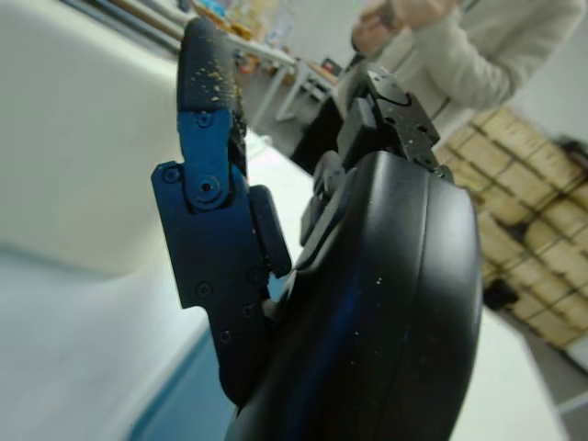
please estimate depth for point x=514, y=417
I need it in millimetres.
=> Around 351 mm.
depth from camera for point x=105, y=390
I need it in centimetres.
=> Maybe 16.2 cm.
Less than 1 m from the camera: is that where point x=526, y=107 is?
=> No.
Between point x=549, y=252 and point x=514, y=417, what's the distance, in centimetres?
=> Straight line: 312.9 cm.
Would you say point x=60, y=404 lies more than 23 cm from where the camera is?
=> No.
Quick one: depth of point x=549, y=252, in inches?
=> Around 100.8 in.
